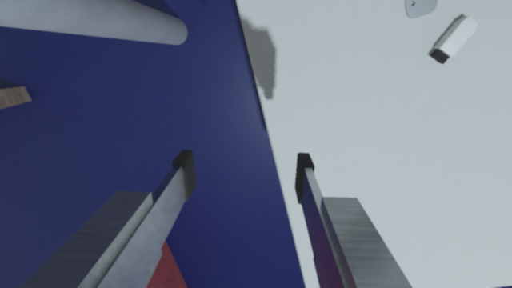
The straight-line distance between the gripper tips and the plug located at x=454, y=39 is 227 millimeters.
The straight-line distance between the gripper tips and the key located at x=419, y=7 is 217 millimeters.
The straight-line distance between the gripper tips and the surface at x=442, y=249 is 317 millimeters.
